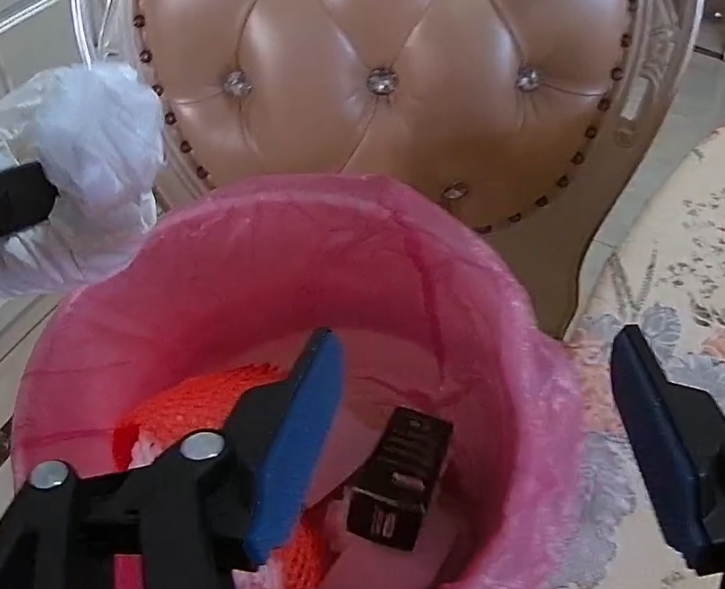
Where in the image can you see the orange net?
(177,409)

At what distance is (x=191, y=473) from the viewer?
79 millimetres

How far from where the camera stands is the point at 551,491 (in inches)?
6.67

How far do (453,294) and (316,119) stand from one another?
24.4 cm

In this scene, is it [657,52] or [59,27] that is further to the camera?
[59,27]

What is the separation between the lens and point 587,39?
0.39 meters

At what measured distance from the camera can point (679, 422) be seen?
0.262 ft

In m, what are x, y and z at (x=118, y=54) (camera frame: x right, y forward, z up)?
(-0.222, 0.416, 0.194)

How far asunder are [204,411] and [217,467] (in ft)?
0.79

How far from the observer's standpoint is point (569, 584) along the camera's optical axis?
19.1cm

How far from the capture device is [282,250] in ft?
1.01

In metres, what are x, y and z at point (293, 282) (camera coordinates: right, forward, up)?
(-0.041, 0.328, 0.006)

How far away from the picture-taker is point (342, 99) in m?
0.42

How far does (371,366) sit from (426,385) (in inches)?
1.48

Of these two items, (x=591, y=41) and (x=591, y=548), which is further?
(x=591, y=41)

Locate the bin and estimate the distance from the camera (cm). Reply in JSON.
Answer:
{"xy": [294, 220], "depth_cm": 29.4}

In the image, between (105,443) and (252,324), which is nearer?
(105,443)

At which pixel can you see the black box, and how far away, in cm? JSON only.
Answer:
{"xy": [401, 480], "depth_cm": 27.2}

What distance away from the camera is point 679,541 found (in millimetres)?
68

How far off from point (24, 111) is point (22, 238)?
1.51 inches
